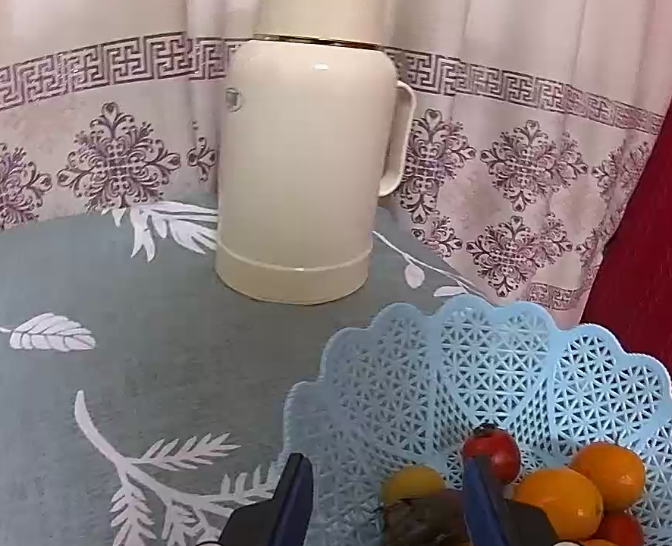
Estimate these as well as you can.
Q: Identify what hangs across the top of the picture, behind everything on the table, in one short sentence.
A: It is a patterned curtain.
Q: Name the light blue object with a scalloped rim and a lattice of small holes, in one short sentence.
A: It is a plastic basket.
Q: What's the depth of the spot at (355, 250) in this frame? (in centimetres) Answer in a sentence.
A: The estimated depth of the spot at (355, 250) from the camera is 34.8 cm.
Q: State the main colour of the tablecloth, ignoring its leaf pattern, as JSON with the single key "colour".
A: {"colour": "grey"}
